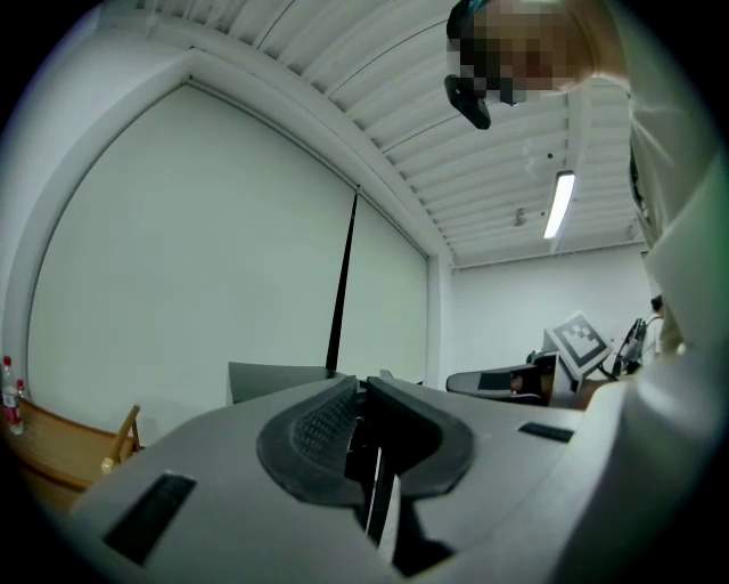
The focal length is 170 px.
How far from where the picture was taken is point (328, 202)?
1.322 metres

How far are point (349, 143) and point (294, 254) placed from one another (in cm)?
112.2

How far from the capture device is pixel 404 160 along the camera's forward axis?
5.131 feet

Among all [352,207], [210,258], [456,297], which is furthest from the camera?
[456,297]

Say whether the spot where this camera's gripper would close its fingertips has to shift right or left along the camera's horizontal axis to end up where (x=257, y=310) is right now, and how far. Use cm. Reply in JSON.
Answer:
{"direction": "left", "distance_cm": 59.3}

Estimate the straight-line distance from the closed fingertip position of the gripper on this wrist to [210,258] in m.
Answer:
0.980

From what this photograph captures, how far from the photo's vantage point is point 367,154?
1387 millimetres

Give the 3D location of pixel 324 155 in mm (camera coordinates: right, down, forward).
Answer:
(-360, -1200, 1261)

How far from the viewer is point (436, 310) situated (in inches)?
102.59

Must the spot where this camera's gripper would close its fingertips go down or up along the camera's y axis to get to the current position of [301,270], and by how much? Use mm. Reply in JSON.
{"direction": "up", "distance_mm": 191}

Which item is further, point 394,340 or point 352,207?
point 394,340

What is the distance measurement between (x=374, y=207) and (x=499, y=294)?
113.06 inches

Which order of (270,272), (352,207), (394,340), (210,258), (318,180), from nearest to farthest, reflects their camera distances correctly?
(210,258) < (270,272) < (318,180) < (352,207) < (394,340)

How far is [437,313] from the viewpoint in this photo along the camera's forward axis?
102.04 inches

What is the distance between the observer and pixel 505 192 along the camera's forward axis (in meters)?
1.670

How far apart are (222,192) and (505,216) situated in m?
3.275

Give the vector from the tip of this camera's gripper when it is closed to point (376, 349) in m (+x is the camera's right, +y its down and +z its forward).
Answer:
(0.101, 0.495, 1.468)

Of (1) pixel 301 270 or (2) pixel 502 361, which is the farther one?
(2) pixel 502 361

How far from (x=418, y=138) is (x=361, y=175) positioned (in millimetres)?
678

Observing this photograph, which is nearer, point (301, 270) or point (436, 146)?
point (301, 270)

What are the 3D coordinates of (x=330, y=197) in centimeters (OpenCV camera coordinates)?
(-29.0, -80.1, 134.5)

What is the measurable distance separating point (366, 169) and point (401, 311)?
1.576 m

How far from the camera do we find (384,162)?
5.111 feet

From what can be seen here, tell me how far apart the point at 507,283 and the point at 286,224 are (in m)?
3.726

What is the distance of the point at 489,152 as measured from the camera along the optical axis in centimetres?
125.1

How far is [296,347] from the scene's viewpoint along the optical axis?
1006 mm

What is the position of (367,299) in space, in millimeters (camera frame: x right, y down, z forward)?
(22, 70, 1559)
